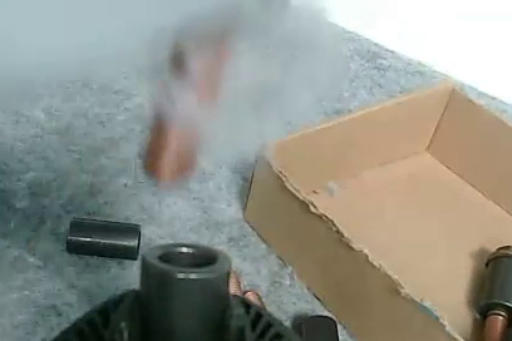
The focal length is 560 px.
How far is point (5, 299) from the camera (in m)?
0.257
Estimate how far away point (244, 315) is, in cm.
11.9
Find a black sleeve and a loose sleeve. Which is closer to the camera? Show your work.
Black sleeve: pixel (182, 288), depth ≈ 11.3 cm
Loose sleeve: pixel (103, 238), depth ≈ 28.7 cm
Comparison: 11.3 < 28.7
Closer to the camera: black sleeve
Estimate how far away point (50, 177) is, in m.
0.322
